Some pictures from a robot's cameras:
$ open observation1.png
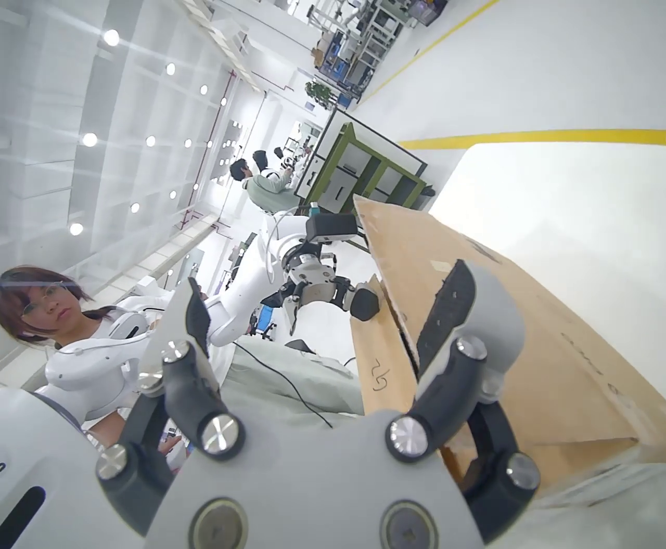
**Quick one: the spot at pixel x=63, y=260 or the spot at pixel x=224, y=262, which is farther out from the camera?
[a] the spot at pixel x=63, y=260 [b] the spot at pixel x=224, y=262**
[b] the spot at pixel x=224, y=262

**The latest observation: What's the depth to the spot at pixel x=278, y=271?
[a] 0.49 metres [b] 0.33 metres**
[a] 0.49 metres

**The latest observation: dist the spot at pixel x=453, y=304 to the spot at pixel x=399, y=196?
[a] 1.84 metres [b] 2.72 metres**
[a] 1.84 metres

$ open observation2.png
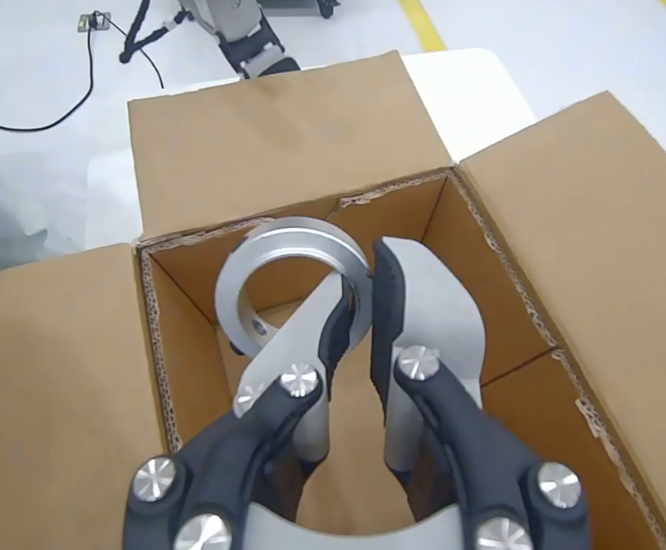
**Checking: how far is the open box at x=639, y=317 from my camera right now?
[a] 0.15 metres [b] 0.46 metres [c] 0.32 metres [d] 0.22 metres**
[d] 0.22 metres

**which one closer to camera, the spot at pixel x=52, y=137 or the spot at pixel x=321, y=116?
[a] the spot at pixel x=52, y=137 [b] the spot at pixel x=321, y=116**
[b] the spot at pixel x=321, y=116

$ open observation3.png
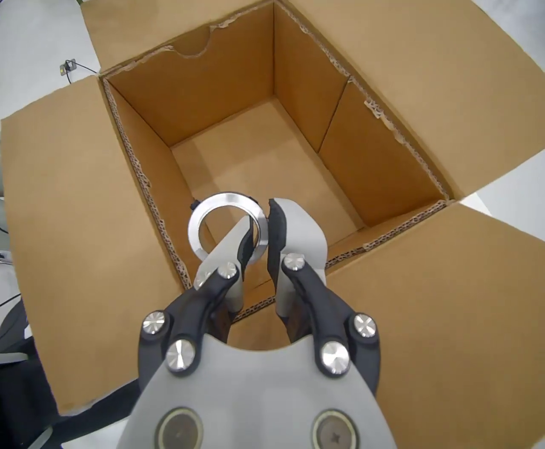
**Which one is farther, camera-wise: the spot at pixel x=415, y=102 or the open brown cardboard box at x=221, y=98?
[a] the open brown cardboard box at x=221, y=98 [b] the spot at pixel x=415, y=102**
[a] the open brown cardboard box at x=221, y=98

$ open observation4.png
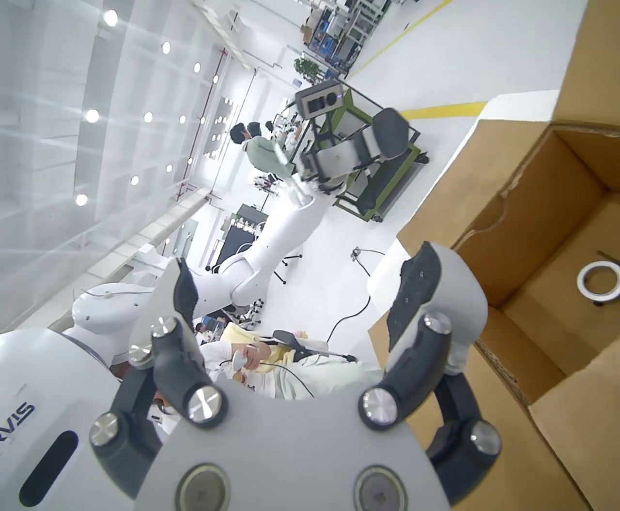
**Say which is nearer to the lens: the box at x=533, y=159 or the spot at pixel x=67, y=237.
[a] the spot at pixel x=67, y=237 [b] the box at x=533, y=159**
[b] the box at x=533, y=159

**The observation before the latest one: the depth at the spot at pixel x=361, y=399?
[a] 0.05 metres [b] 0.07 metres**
[a] 0.05 metres

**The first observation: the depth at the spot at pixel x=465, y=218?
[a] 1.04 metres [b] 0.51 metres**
[b] 0.51 metres

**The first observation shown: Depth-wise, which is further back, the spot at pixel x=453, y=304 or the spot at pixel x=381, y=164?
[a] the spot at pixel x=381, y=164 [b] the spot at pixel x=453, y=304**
[a] the spot at pixel x=381, y=164

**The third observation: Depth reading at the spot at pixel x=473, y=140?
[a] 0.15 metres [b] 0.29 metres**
[a] 0.15 metres

